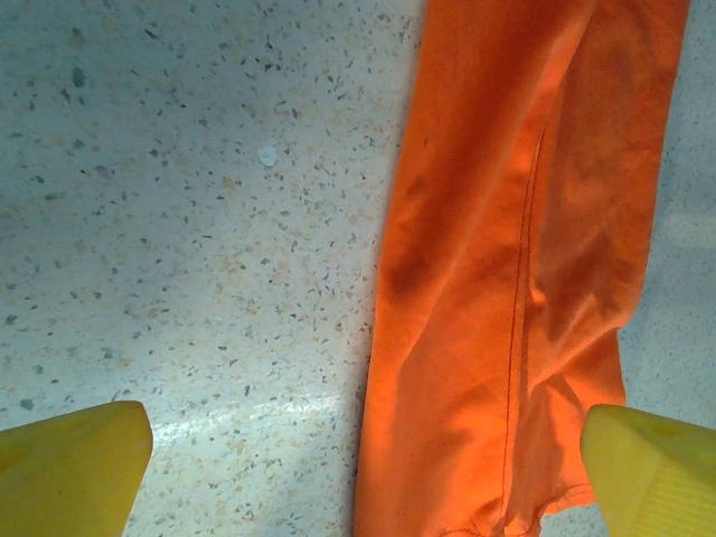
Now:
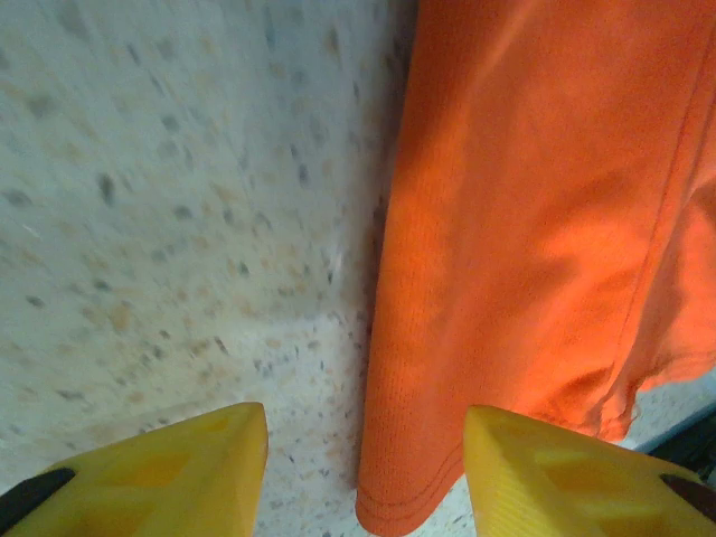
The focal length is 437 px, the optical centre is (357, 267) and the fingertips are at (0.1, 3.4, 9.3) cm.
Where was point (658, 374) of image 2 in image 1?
[558, 500]
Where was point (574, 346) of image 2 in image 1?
[477, 483]
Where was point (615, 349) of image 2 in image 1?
[502, 486]
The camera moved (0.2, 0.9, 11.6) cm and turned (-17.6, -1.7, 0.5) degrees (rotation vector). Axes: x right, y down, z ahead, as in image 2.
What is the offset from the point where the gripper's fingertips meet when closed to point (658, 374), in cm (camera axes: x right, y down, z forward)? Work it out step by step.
Same point in image 1: (558, 500)
Lens distortion: small
Corrected for the turn = (558, 500) rotated by (17.6, 1.7, -0.5) degrees = (554, 348)
Shift in x = 554 - 658 = -104 px
Pixels from centre = 554 - 357 = 197 px
Depth = (focal length * move right - pixels from centre * move ahead) / shift = (437 * 0.2 - 197 * 11.6) / (-104) = (87.4 - 2285.2) / (-104) = -2197.8 / (-104) = 21.1 cm
Right of the camera: about 14.7 cm
Down from the camera: about 5.2 cm
Offset = (right, down, depth) - fingertips = (14.7, 5.2, 21.1) - (0.1, 3.4, 9.3) = (14.6, 1.8, 11.8) cm
If I closed now, would that point be between the fingertips? no
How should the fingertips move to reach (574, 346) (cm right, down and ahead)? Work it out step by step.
Same point in image 1: (477, 483)
Lens distortion: small
Corrected for the turn = (477, 483) rotated by (17.6, 1.7, -0.5) degrees = (480, 334)
Shift in x = 480 - 574 = -94 px
Pixels from centre = 480 - 357 = 123 px
Depth = (focal length * move right - pixels from centre * move ahead) / shift = (437 * 0.2 - 123 * 11.6) / (-94) = (87.4 - 1426.8) / (-94) = -1339.4 / (-94) = 14.2 cm
Right of the camera = (x - centre x) * depth / focal length = (574 - 357) * 14.2 / 437 = 7.1 cm
Down from the camera = (y - centre y) * depth / focal length = (346 - 267) * 14.2 / 437 = 2.6 cm
Offset = (right, down, depth) - fingertips = (7.1, 2.6, 14.2) - (0.1, 3.4, 9.3) = (7.0, -0.8, 4.9) cm
If I closed now, would that point be between the fingertips? no
